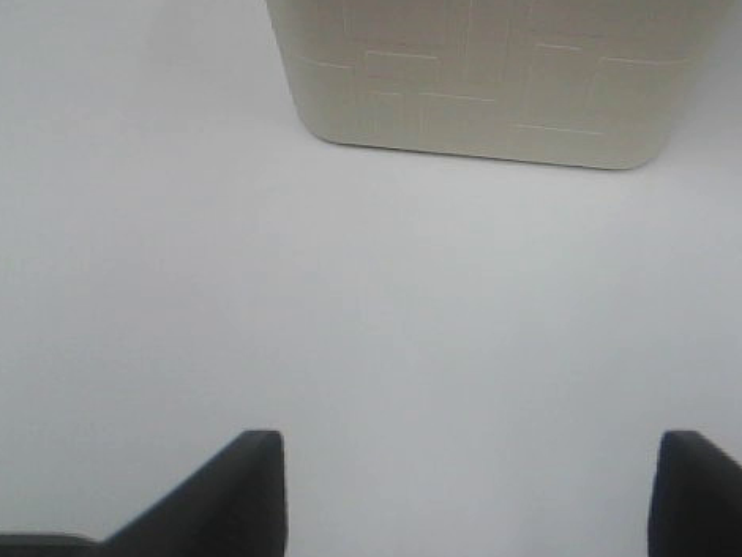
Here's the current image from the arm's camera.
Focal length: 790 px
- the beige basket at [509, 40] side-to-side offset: right: 2.5 cm
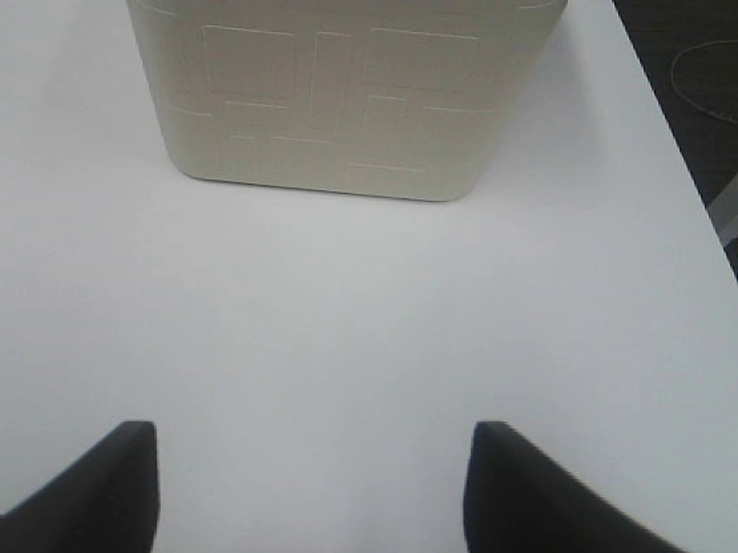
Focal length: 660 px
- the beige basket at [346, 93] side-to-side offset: right: 2.5 cm
